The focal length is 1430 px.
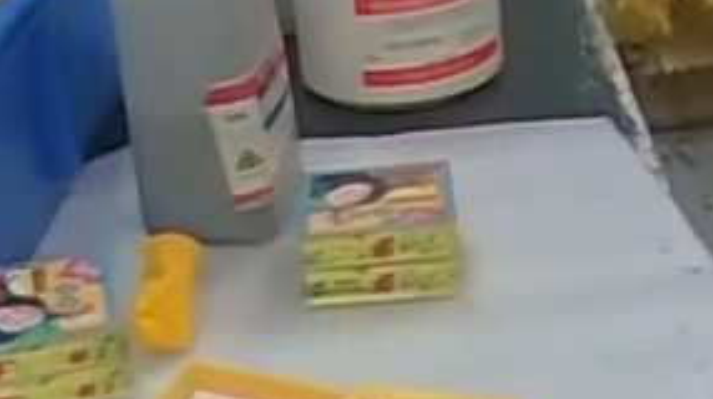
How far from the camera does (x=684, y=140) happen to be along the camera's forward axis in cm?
223.2

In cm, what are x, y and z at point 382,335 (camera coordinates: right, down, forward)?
(0.9, 4.5, 47.0)

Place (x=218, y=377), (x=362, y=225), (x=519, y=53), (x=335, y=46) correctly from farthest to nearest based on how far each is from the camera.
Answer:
(x=519, y=53), (x=335, y=46), (x=362, y=225), (x=218, y=377)

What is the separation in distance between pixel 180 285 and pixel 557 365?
130 mm

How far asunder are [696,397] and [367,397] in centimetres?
9.9

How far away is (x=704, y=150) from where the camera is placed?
219.5cm

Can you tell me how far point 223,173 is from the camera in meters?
0.529

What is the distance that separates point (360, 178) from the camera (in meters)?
0.518

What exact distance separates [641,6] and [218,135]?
205.6cm

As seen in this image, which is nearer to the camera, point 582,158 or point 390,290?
point 390,290

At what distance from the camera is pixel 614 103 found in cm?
63.0

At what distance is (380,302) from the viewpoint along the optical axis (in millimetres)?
491

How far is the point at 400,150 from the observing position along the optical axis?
0.608 metres

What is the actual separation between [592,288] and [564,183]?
3.49 inches

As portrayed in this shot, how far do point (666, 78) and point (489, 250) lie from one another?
6.298ft

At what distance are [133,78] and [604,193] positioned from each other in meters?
0.184

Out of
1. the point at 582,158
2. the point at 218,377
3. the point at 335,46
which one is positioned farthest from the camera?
the point at 335,46

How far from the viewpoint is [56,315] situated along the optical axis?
1.472 feet

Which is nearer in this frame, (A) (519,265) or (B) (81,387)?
(B) (81,387)

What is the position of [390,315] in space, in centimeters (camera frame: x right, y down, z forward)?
(1.1, 3.9, 48.5)

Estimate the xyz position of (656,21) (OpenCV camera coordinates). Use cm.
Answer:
(52.1, -31.0, 246.3)

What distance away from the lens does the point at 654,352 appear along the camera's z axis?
442mm

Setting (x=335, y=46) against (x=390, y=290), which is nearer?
(x=390, y=290)
